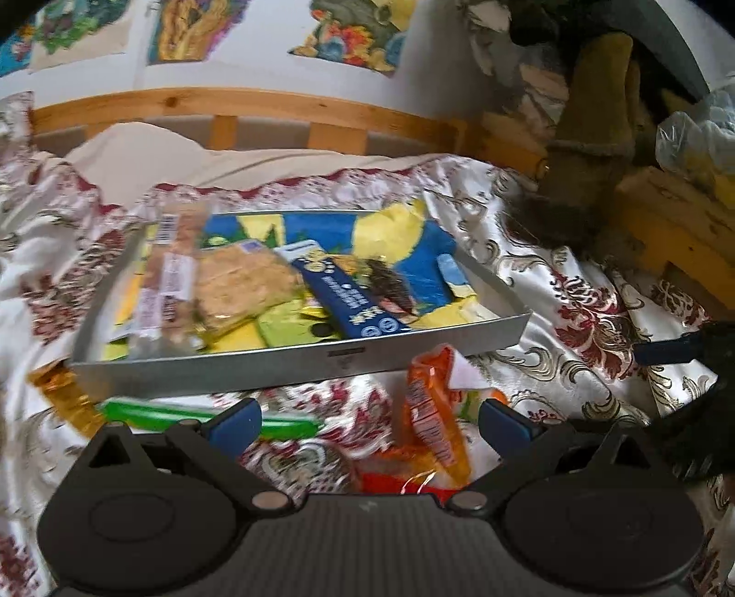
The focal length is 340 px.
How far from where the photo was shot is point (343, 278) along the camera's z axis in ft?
0.97

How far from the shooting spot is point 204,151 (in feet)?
1.59

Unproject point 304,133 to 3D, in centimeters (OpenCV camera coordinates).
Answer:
(-12.9, -36.1, 58.2)

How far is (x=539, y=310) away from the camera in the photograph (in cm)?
36.2

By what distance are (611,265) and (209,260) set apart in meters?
0.52

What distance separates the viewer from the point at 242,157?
0.50 metres

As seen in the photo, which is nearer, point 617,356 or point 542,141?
point 617,356

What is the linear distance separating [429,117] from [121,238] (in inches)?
26.89

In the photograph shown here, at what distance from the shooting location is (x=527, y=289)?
0.38 metres

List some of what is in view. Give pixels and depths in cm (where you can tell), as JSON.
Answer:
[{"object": "dark blue stick packet", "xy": [344, 294], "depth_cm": 27.7}, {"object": "square tan cracker pack", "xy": [243, 280], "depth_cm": 26.5}, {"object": "shallow grey metal tray", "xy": [293, 363], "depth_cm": 20.6}, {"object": "wooden bed rail", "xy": [257, 108], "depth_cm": 51.5}, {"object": "gold foil wrapper", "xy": [59, 391]}, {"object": "orange crinkled snack bag", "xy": [432, 427], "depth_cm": 19.3}]

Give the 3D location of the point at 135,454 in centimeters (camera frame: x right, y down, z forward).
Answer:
(-6.0, 3.4, 6.6)

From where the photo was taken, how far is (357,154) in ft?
2.10

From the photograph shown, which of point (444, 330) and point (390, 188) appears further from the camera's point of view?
point (390, 188)

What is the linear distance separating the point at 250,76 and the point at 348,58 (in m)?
0.21

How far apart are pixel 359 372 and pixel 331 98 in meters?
0.56

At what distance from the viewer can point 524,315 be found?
0.27 meters

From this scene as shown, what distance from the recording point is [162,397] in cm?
18.5

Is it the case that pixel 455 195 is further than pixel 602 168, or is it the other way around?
pixel 455 195
